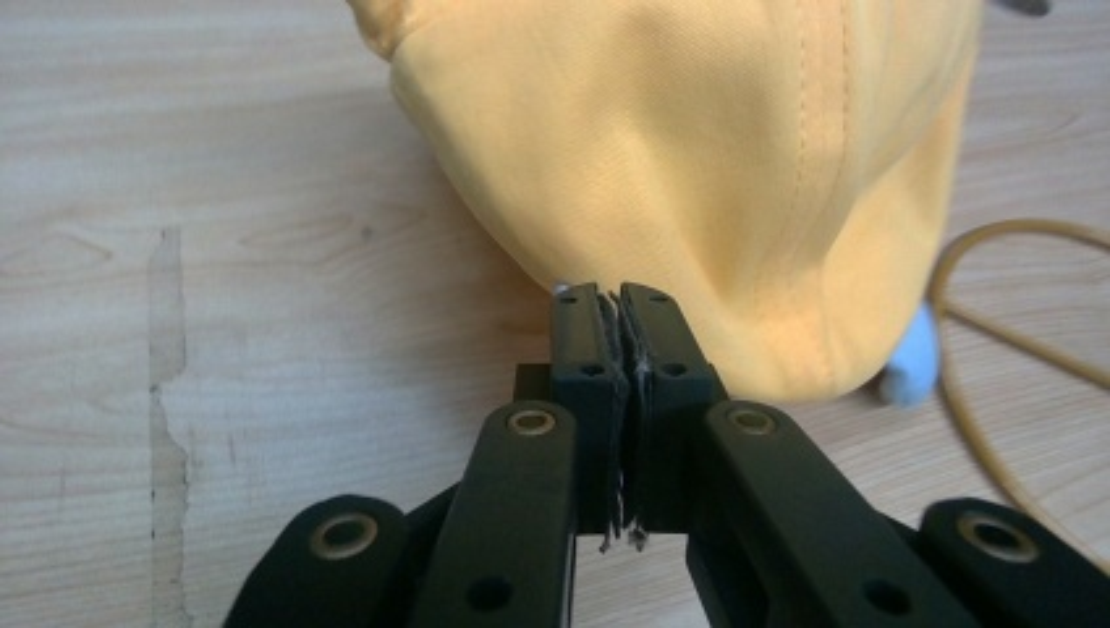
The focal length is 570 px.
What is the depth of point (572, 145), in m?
0.13
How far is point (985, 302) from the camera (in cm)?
22.7
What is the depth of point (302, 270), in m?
0.19
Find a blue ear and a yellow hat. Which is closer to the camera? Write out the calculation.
Blue ear: pixel (912, 372), depth: about 18.7 cm
Yellow hat: pixel (695, 150), depth: about 13.5 cm
Comparison: 13.5 < 18.7
Closer: yellow hat
